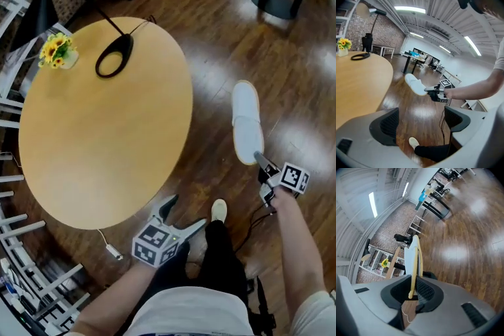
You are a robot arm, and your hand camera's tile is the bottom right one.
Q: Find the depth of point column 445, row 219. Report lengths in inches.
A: 45.3 in
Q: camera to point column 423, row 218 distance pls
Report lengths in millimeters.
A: 3782 mm
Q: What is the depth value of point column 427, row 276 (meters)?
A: 0.913 m
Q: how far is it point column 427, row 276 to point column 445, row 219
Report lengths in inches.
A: 58.6 in
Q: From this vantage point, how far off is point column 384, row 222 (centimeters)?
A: 251.2 cm
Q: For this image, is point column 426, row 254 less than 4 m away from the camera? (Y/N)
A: Y
